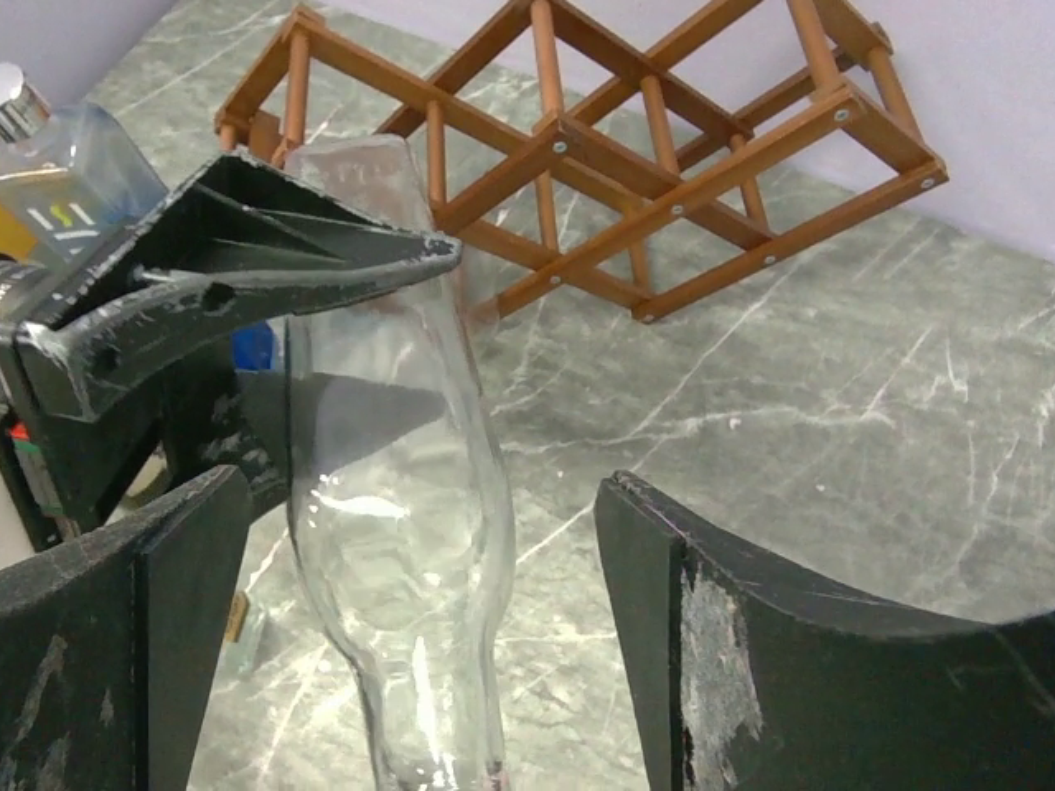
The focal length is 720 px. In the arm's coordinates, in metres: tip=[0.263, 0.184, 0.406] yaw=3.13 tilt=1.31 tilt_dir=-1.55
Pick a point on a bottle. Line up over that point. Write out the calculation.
Bottle: pixel (70, 177)
Where the gripper would land: (506, 652)
Error right in the image ≈ -0.210 m
Error up in the image ≈ 0.213 m
Image right, in the arm's axes = (cos(yaw), sin(yaw)) = (cos(3.13), sin(3.13)) = (-1.000, 0.012)
Image up, in the arm's axes = (-sin(yaw), cos(yaw)) = (-0.012, -1.000)
Move = error right * image right + error up * image up = -0.210 * (-1.000, 0.012) + 0.213 * (-0.012, -1.000) = (0.207, -0.216) m
New position = tip + move = (0.263, 0.184) + (0.207, -0.216) = (0.470, -0.032) m
Distance to move = sqrt(0.207^2 + (-0.216)^2) = 0.299 m
Lined up before the move (within 0.02 m)? 0.299 >= 0.02, so no
